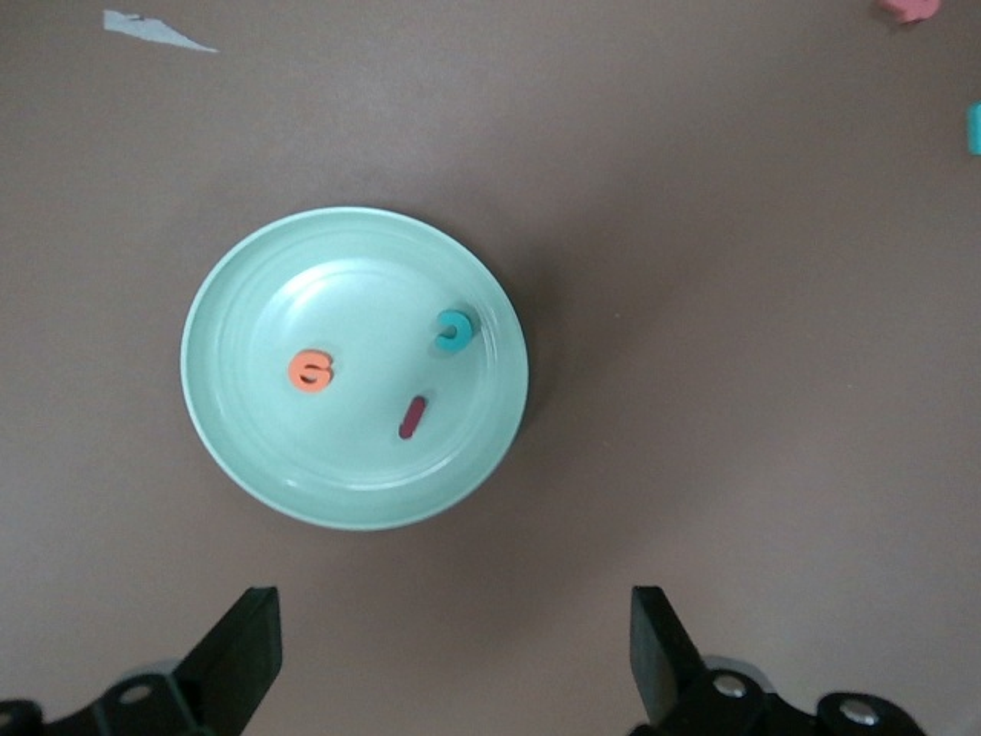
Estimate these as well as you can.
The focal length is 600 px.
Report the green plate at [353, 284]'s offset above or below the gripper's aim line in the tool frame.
Just 3.9 inches up.
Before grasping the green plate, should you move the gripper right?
No
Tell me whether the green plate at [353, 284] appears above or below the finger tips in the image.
In the image, the green plate at [353, 284] is above the finger tips.
